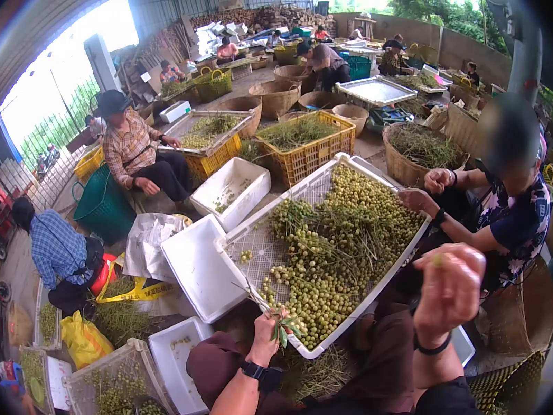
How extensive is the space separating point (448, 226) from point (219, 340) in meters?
0.88

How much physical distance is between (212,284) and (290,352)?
54.3 cm

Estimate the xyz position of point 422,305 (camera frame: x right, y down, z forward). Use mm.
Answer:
(161, 105, 173)

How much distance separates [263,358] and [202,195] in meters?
1.11

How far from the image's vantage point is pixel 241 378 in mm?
353

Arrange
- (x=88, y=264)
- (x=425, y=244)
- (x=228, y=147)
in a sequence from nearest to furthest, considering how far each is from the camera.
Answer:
(x=425, y=244), (x=88, y=264), (x=228, y=147)

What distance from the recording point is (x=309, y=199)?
963mm

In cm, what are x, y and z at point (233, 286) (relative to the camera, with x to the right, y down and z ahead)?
(-23.3, 42.8, 107.8)

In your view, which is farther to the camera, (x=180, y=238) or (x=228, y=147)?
(x=228, y=147)

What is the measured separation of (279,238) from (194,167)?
107.3 centimetres

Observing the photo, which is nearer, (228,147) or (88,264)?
(88,264)

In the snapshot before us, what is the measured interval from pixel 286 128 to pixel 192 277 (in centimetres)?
107.3

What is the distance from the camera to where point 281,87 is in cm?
235.1

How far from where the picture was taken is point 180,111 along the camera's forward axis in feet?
9.40

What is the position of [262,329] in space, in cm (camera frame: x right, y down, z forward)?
(-3.4, 29.0, 44.7)

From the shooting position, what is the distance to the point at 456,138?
102.0 centimetres

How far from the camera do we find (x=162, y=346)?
2.618 ft

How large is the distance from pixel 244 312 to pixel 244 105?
194.0 centimetres

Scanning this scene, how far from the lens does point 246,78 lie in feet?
12.55

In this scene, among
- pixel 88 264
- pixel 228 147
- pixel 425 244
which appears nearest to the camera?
pixel 425 244

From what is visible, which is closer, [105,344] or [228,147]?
[105,344]

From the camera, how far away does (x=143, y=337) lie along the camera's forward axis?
32.60 inches

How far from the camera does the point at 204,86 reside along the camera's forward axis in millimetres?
2874
